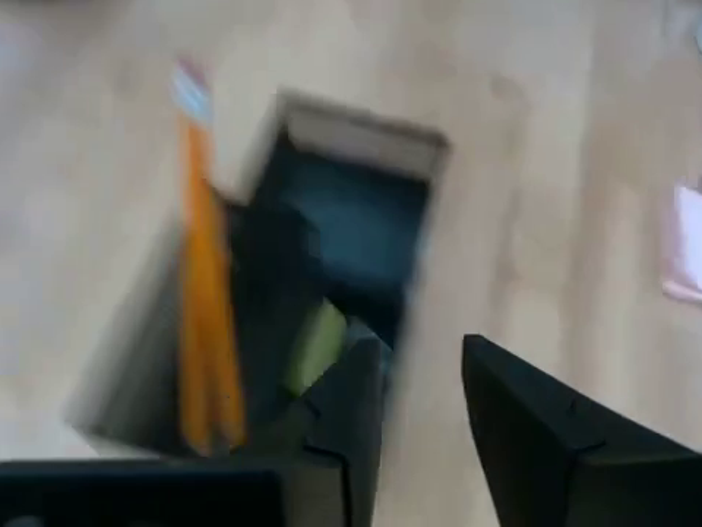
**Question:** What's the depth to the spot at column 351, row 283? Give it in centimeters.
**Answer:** 28.5 centimeters

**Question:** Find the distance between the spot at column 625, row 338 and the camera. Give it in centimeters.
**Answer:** 28.6 centimeters

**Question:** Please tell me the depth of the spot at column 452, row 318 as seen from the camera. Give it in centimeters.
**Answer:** 28.6 centimeters

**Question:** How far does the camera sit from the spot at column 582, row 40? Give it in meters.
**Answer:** 0.397 meters

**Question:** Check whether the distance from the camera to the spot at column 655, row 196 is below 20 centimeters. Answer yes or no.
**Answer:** no

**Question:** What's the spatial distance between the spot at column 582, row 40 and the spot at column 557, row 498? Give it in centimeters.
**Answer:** 43.9 centimeters

